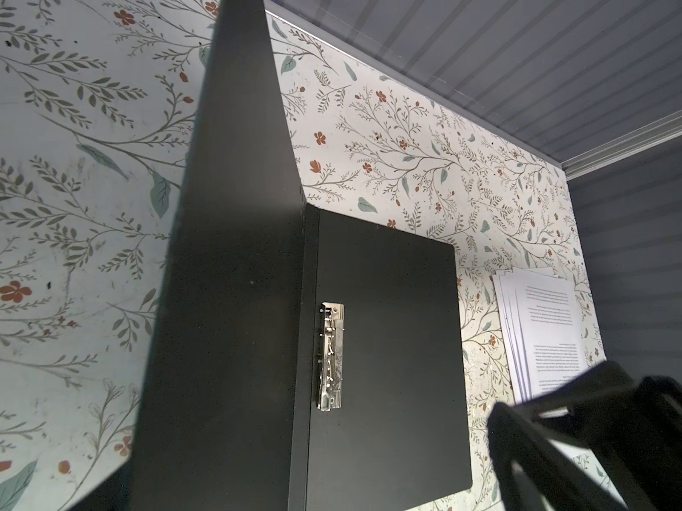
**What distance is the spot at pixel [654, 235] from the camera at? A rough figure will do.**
63 cm

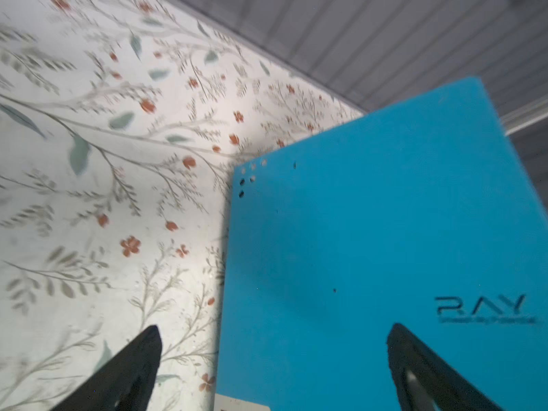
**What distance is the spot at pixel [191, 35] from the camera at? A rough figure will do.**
33 cm

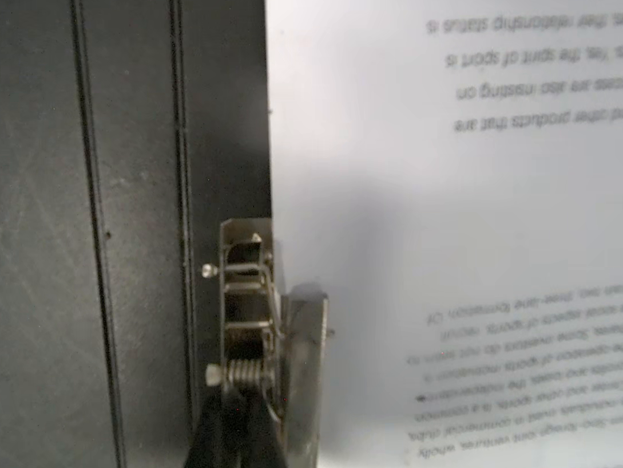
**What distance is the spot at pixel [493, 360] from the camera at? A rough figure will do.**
12 cm

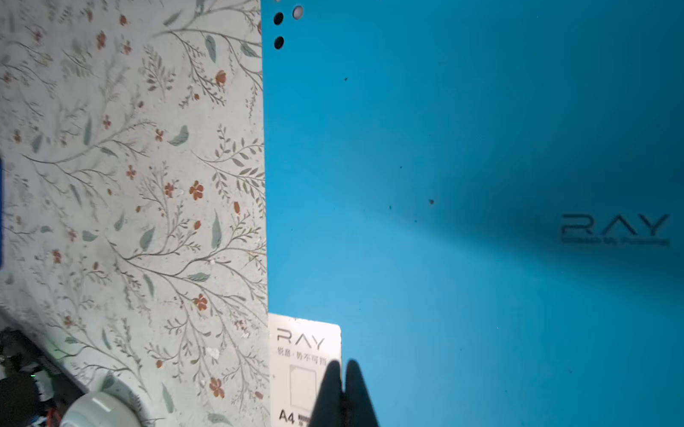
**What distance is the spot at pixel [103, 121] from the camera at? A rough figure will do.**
31 cm

